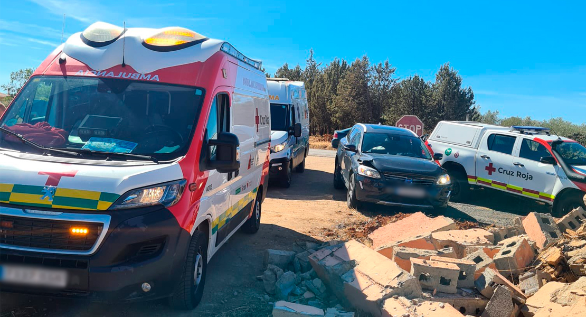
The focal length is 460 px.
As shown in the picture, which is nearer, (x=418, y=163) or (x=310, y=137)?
(x=418, y=163)

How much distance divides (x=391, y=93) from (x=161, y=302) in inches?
1503

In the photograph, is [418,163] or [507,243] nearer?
[507,243]

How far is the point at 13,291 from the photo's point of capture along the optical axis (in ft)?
11.6

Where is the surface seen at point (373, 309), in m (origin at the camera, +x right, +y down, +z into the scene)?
(0.74, 1.39, 4.23)

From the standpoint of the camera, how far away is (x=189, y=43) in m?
4.78

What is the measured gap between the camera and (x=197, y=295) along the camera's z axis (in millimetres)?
4398

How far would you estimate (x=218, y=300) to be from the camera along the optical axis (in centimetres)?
469

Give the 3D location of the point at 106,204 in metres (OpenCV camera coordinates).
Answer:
(-1.41, 0.34, 3.47)

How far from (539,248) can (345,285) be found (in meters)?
3.13

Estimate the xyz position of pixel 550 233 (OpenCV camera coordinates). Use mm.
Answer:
(3644, 1056, 6504)

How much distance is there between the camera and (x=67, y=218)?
342 cm

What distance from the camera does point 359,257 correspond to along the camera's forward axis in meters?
5.11

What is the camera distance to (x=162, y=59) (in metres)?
4.65

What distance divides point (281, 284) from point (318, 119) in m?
37.1

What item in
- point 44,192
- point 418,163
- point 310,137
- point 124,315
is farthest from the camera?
point 310,137

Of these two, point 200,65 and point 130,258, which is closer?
point 130,258

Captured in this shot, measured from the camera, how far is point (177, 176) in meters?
3.87

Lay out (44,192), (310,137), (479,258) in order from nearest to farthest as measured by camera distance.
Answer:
(44,192), (479,258), (310,137)

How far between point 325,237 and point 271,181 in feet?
15.1

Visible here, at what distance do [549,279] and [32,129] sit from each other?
18.3 ft

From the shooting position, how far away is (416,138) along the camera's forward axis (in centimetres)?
1058

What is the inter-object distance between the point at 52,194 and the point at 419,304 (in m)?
3.22
